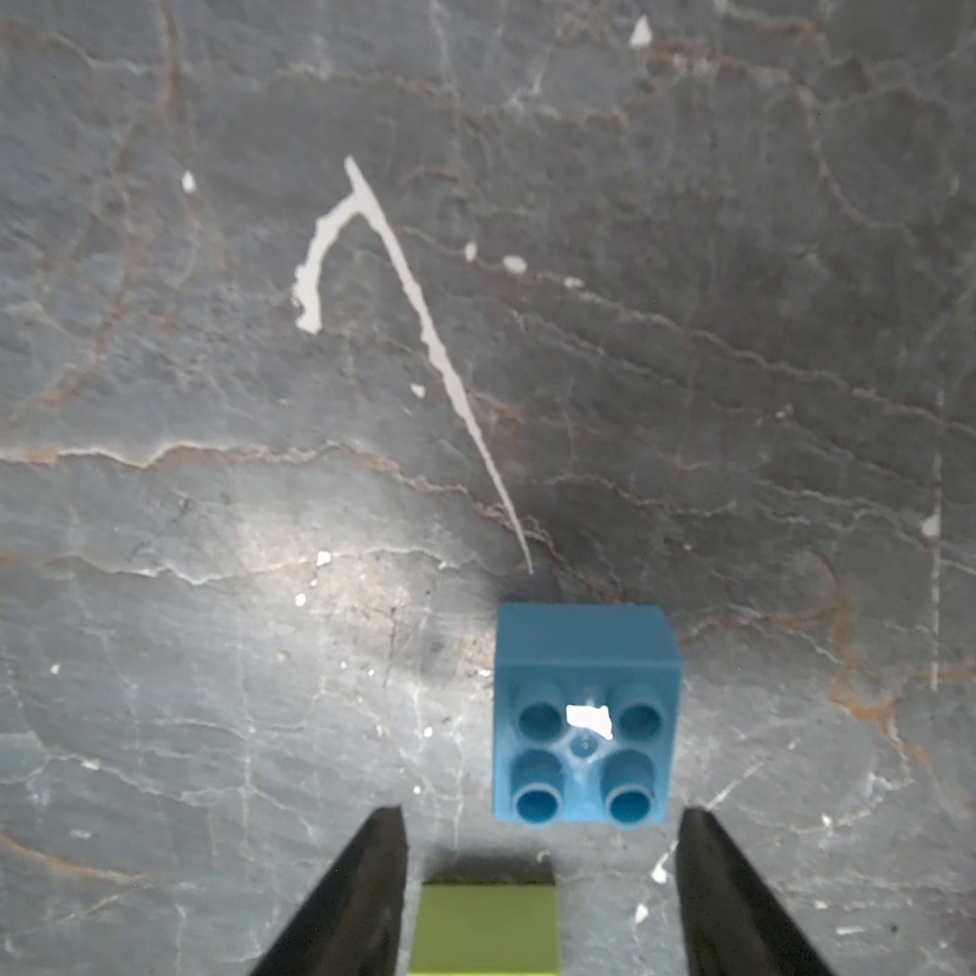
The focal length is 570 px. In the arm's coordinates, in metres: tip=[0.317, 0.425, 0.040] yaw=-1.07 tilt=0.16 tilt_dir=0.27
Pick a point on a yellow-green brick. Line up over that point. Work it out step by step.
Yellow-green brick: at (484, 951)
Spot straight below the gripper: (552, 811)
Error right in the image ≈ -0.014 m
Error up in the image ≈ -0.044 m
Image right, in the arm's axes = (cos(yaw), sin(yaw)) = (cos(-1.07), sin(-1.07)) = (0.480, -0.877)
Image up, in the arm's axes = (-sin(yaw), cos(yaw)) = (0.877, 0.480)
Move = error right · image right + error up · image up = -0.014 · (0.480, -0.877) + (-0.044) · (0.877, 0.480) = (-0.045, -0.009) m
New position = tip + move = (0.317, 0.425) + (-0.045, -0.009) = (0.272, 0.416) m
Distance to move = √((-0.045)² + (-0.009)²) = 0.046 m
Lined up before the move (within 0.02 m)? 0.046 ≥ 0.02, so no
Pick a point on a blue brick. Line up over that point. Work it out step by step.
Blue brick: at (580, 712)
Spot straight below the gripper: (552, 811)
Error right in the image ≈ 0.005 m
Error up in the image ≈ 0.017 m
Image right, in the arm's axes = (cos(yaw), sin(yaw)) = (cos(-1.07), sin(-1.07)) = (0.480, -0.877)
Image up, in the arm's axes = (-sin(yaw), cos(yaw)) = (0.877, 0.480)
Move = error right · image right + error up · image up = 0.005 · (0.480, -0.877) + 0.017 · (0.877, 0.480) = (0.017, 0.004) m
New position = tip + move = (0.317, 0.425) + (0.017, 0.004) = (0.334, 0.429) m
Distance to move = √(0.017² + 0.004²) = 0.017 m
Lined up before the move (within 0.02 m)? 0.017 < 0.02, so yes
